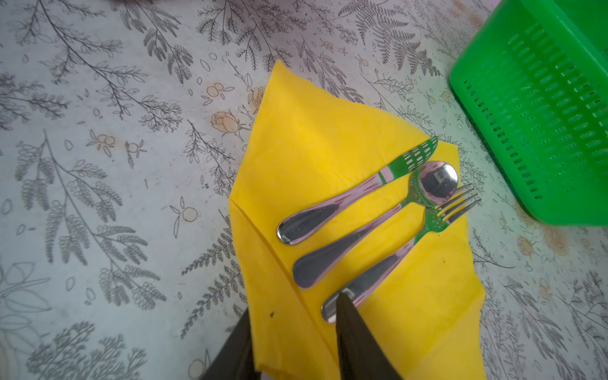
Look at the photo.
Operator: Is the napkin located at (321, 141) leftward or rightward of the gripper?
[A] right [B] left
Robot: A
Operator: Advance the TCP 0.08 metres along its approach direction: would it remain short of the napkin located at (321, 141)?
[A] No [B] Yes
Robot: B
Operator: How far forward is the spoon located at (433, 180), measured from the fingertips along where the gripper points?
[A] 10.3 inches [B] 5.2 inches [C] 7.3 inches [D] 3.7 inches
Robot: D
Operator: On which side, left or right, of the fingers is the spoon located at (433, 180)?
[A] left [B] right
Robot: B
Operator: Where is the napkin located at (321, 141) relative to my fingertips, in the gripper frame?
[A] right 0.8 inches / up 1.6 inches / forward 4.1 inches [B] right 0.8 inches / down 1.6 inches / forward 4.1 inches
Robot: A
